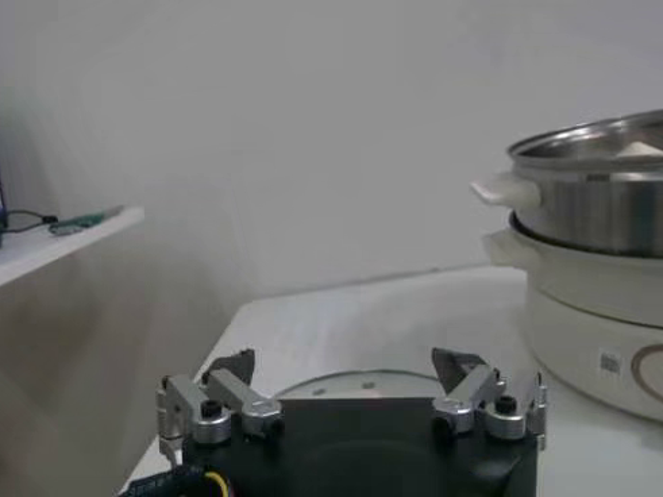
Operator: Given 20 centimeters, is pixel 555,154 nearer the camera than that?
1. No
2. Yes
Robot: 1
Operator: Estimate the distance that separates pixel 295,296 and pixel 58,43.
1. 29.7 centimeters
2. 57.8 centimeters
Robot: 2
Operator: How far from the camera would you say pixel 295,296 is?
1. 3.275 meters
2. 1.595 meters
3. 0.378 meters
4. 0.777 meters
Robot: 4
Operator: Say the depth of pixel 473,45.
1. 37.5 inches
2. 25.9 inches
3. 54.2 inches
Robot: 2
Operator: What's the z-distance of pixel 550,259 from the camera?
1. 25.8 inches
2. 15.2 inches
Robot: 2
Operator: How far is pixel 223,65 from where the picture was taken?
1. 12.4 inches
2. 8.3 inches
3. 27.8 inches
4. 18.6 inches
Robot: 3
